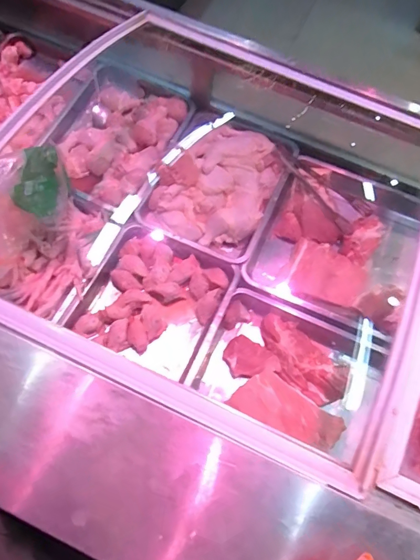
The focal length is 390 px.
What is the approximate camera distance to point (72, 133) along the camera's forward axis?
100.4 cm

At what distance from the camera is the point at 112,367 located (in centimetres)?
54.8

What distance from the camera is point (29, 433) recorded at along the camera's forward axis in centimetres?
50.0

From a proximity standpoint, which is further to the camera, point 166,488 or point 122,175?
point 122,175

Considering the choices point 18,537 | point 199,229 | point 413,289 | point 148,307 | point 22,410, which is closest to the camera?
point 18,537

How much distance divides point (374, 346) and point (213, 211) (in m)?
0.468

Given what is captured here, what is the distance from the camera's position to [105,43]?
2.639ft

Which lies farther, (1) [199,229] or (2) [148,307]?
(1) [199,229]

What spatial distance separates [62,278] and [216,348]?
0.355 metres

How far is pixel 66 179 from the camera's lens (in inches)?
35.15

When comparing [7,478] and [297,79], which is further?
[297,79]

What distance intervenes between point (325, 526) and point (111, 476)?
0.272 metres

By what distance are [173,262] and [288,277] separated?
0.855 ft

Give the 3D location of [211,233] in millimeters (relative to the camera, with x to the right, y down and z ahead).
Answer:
(3, -108, 919)

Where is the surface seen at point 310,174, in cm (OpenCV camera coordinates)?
(24.8, -26.0, 97.3)

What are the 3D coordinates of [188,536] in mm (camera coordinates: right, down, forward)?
(-26, 306, 471)

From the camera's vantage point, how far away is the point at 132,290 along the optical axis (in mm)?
850

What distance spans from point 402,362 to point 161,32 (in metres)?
0.858

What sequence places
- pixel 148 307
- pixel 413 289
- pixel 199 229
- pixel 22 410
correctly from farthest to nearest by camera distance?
1. pixel 199 229
2. pixel 148 307
3. pixel 413 289
4. pixel 22 410

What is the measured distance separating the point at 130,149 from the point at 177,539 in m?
0.858

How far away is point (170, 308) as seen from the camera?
86.0 centimetres

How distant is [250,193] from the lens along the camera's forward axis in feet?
3.183

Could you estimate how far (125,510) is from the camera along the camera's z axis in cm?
48.0
